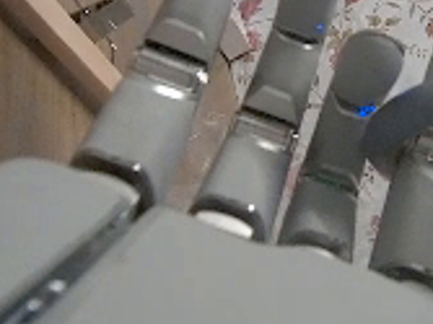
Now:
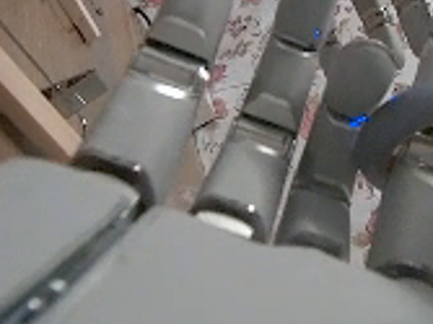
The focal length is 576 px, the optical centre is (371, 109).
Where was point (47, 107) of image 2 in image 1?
[76, 31]
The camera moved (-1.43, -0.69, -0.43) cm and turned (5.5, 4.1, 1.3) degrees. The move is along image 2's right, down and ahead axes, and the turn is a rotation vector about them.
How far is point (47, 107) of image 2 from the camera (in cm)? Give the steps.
In image 1: (76, 31)
Lens distortion: small, but non-square pixels can throw off triangulation
Estimated depth ~ 38.4 cm
